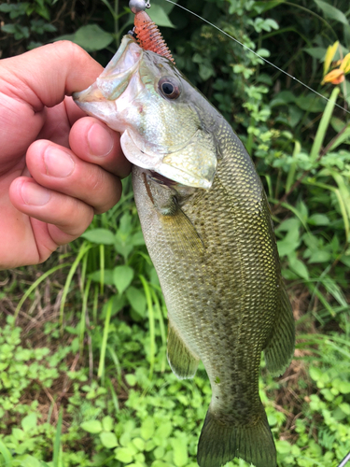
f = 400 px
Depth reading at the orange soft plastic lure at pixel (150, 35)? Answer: 206 mm
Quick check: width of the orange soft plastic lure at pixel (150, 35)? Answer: 12 mm
